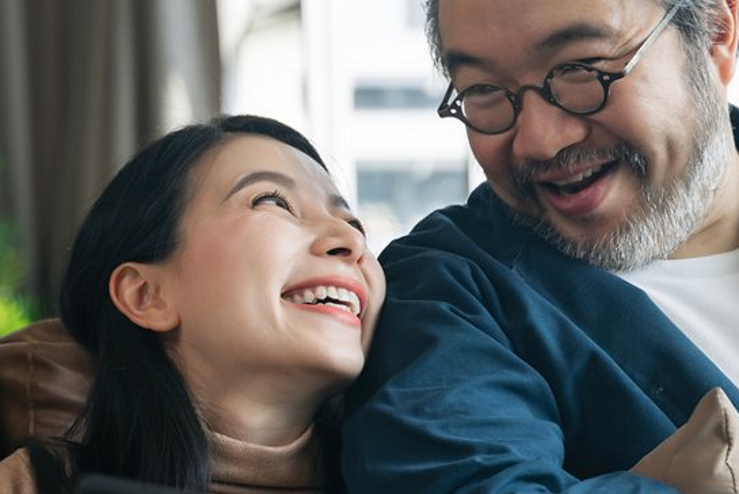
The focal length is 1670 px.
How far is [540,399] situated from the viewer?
1521 mm

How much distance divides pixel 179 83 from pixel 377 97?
658 millimetres

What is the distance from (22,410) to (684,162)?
28.8 inches

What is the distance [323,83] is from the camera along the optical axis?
16.3 ft

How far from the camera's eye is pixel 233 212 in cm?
164

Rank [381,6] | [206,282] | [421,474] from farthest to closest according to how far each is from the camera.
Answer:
[381,6] > [206,282] > [421,474]

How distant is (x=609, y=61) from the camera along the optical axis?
1.72m

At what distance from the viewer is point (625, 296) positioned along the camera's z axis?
164 cm

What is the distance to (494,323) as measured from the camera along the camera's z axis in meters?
1.58

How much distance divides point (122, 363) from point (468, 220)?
1.34ft

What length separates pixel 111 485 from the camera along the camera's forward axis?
92 centimetres

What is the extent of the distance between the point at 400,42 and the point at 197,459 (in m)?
3.59

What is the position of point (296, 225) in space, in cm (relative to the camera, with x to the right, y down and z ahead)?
(-7, -2, 162)

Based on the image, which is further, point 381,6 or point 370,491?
point 381,6

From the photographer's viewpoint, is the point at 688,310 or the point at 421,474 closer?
the point at 421,474

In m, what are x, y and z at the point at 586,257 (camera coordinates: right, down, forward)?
(0.22, 0.01, 1.70)

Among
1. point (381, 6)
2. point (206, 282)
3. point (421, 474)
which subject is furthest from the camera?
point (381, 6)

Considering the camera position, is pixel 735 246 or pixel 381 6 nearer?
pixel 735 246

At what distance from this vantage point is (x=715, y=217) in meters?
1.81

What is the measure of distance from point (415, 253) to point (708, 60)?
1.30ft

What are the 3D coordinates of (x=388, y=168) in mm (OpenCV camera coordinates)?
(58, -229, 4988)

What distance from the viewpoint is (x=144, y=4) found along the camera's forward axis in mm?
5392

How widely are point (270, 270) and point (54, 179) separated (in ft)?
14.5
